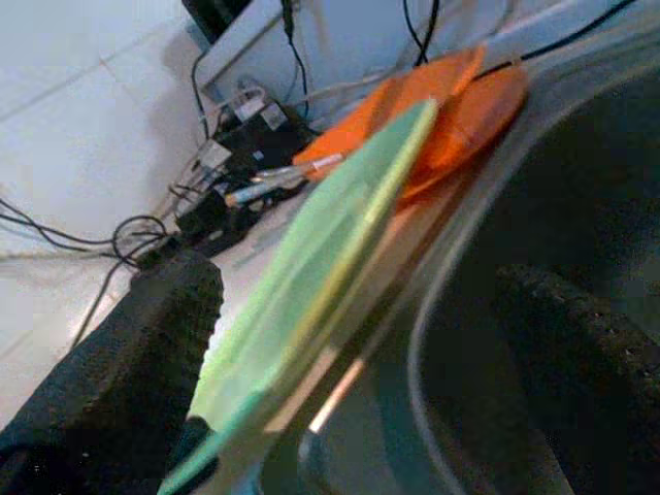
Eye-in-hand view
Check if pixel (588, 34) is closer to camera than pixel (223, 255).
yes
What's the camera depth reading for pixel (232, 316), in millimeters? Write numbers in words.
three hundred ninety-four millimetres
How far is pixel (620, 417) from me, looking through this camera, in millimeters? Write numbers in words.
sixty-two millimetres
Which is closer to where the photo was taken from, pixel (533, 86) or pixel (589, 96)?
pixel (589, 96)
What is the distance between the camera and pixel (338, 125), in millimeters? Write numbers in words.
four hundred fifty-nine millimetres
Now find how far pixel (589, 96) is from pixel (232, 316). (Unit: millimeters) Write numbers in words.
three hundred fifty-four millimetres
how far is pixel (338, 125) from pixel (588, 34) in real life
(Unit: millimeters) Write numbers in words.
two hundred fifty-three millimetres
